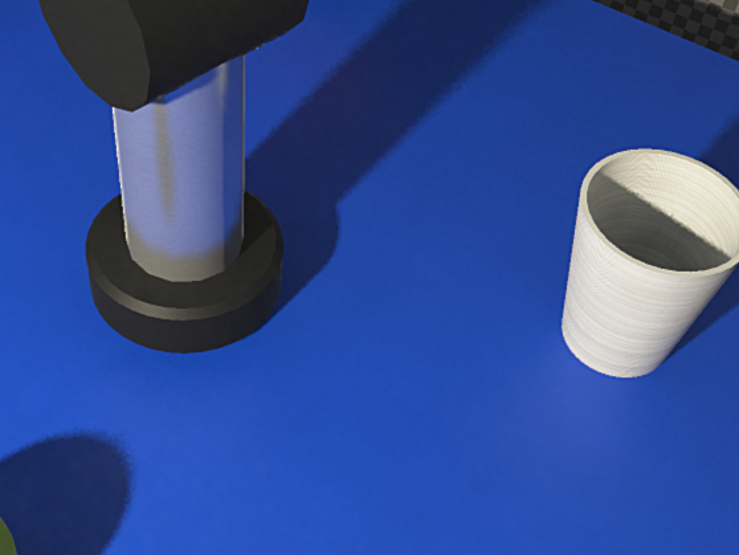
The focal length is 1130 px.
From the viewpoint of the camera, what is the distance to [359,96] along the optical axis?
717 millimetres

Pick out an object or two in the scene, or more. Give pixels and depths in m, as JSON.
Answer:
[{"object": "cup", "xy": [658, 229], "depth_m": 0.591}]

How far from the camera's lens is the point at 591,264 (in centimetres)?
53.9

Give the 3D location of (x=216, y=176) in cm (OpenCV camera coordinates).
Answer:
(-6.9, -4.6, 51.5)

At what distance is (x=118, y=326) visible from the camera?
570mm

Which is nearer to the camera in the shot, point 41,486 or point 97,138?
point 41,486

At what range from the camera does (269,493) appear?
52.8 centimetres

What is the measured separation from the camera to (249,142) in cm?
68.0

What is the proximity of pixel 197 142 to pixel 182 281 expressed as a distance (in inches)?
3.66

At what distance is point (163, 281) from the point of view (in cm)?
56.0

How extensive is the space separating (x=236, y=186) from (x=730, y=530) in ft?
0.940

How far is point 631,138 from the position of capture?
715 millimetres

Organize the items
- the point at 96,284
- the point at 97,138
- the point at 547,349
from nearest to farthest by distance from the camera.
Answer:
1. the point at 96,284
2. the point at 547,349
3. the point at 97,138

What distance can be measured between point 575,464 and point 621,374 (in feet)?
0.203

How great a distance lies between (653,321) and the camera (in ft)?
1.782

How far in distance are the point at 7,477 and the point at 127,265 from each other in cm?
11.6

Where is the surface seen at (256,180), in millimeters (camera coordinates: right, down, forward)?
(-66, -56, 660)

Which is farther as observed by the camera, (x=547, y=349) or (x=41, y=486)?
(x=547, y=349)
